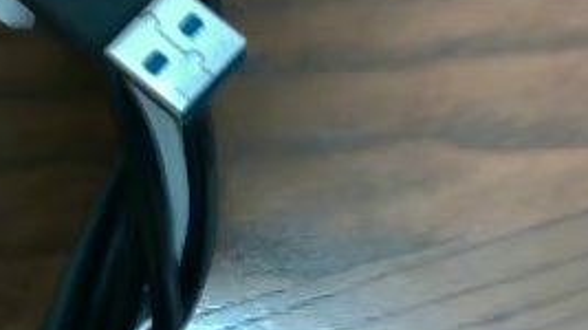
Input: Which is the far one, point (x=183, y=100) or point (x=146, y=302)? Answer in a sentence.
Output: That would be point (x=146, y=302).
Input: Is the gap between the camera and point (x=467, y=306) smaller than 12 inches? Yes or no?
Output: yes
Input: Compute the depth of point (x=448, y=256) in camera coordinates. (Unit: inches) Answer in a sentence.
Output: The camera is 5.3 inches from point (x=448, y=256).
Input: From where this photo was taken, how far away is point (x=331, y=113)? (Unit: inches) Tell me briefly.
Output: Roughly 4.9 inches.
